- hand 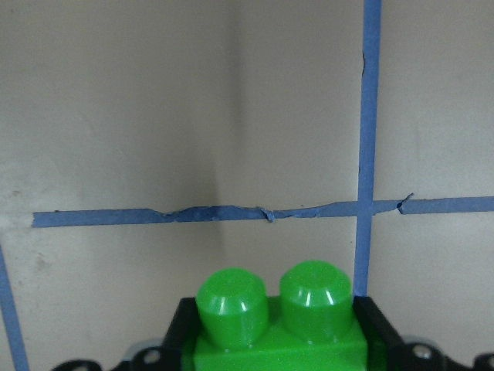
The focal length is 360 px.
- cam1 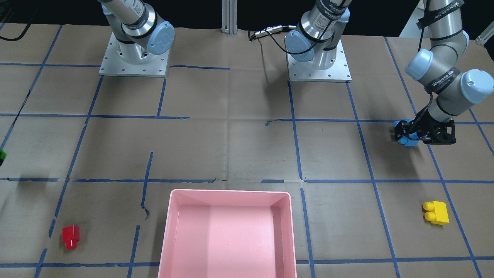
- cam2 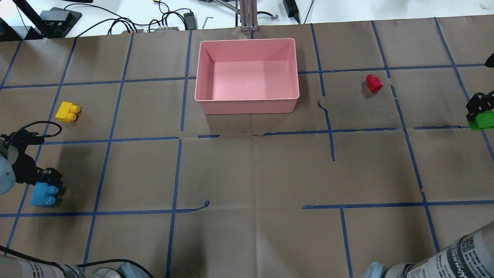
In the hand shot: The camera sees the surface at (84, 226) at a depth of 0.226 meters.
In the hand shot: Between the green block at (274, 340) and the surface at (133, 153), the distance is 0.139 meters.
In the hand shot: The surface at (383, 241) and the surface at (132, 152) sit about 0.170 meters from each other.
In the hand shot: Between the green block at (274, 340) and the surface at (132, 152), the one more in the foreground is the green block at (274, 340).
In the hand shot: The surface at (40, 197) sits 0.221 meters from the camera.
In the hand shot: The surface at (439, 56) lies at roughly 0.208 meters from the camera.
